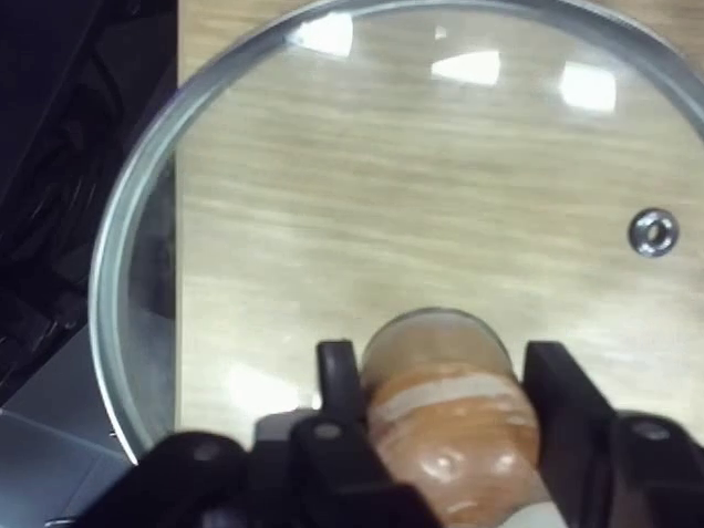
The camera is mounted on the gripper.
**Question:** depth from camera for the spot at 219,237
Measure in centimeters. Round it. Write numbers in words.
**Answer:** twenty-nine centimetres

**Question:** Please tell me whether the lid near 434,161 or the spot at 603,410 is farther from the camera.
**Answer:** the lid near 434,161

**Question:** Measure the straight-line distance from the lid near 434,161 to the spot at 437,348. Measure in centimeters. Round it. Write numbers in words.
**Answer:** twelve centimetres

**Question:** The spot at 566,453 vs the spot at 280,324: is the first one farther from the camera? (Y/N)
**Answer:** N

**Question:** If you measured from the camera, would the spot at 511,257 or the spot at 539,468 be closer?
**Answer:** the spot at 539,468

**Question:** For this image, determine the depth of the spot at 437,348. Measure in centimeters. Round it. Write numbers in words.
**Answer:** sixteen centimetres

